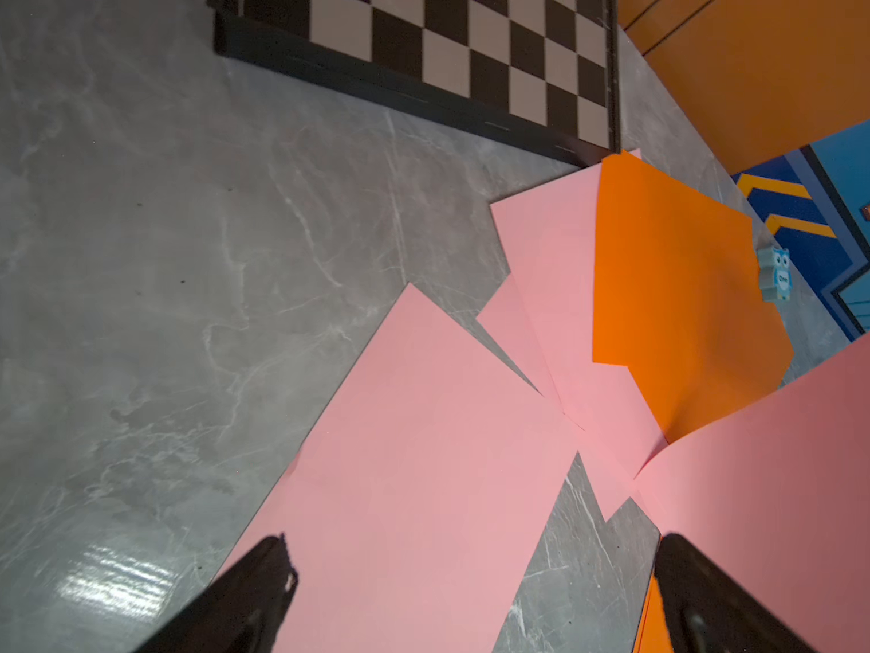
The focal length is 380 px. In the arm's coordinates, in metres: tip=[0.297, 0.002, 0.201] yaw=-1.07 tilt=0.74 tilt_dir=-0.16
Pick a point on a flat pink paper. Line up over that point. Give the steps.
Flat pink paper: at (413, 475)
Spot straight below the gripper: (337, 444)
Gap right in the picture ≈ 0.054 m
Gap up in the picture ≈ -0.025 m
Picture right, in the arm's axes = (cos(yaw), sin(yaw)) = (cos(-1.07), sin(-1.07)) = (0.480, -0.877)
Picture up, in the arm's axes = (-sin(yaw), cos(yaw)) = (0.877, 0.480)
Move = gap right * picture right + gap up * picture up = 0.054 * (0.480, -0.877) + (-0.025) * (0.877, 0.480) = (0.004, -0.059) m
Target = tip + move = (0.297, 0.002) + (0.004, -0.059) = (0.301, -0.057) m
Length of the move = sqrt(0.004^2 + (-0.059)^2) = 0.059 m
Lined up already (within 0.02 m)? 0.059 >= 0.02, so no
